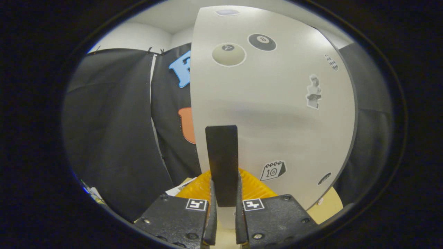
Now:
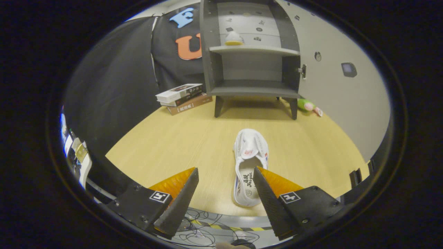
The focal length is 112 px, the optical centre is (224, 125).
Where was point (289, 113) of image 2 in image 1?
hidden
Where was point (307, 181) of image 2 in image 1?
out of view
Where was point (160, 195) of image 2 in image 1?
on the gripper
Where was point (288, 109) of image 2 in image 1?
hidden
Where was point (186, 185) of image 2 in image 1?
on the gripper
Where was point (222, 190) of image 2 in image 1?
out of view
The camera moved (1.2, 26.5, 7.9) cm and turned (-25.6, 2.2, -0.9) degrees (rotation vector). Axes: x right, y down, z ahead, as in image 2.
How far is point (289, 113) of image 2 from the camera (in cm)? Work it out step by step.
Match in image 1: hidden, so can't triangulate
Depth by eye ≈ 43.3 cm
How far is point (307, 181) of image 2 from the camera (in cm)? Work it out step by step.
Match in image 1: out of view, so can't triangulate
Depth by eye ≈ 16.0 cm
